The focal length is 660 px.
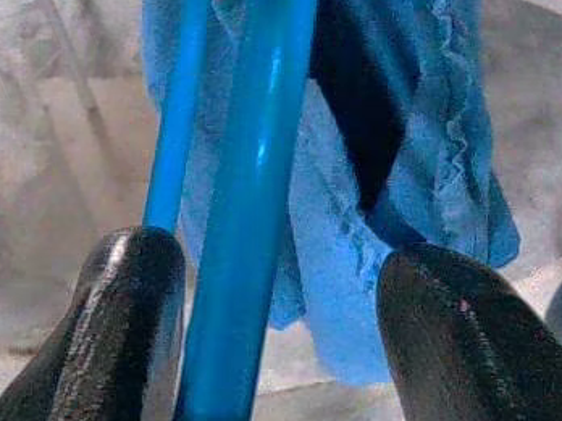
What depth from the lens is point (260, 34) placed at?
0.331ft

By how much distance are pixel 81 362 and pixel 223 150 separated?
42 millimetres

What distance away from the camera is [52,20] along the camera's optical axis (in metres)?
1.019

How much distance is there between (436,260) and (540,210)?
33.21 inches

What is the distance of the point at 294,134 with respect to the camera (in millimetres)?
98

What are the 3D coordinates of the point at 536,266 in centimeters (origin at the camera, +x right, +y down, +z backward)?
(31.6, 7.0, -83.4)

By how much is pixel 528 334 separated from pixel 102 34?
3.936 feet

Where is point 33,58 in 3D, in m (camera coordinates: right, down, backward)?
(-0.447, -0.274, -1.160)

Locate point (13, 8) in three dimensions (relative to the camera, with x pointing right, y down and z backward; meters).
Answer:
(-0.510, -0.385, -1.224)

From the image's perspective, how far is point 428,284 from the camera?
0.087 meters

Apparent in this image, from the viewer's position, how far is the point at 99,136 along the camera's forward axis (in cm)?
105.2

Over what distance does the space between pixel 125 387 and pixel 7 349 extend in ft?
3.003

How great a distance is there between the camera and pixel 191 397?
78 mm

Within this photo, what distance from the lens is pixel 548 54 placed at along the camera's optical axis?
1.001 meters

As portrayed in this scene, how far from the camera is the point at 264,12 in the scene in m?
0.102

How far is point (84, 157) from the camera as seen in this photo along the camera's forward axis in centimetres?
103.2
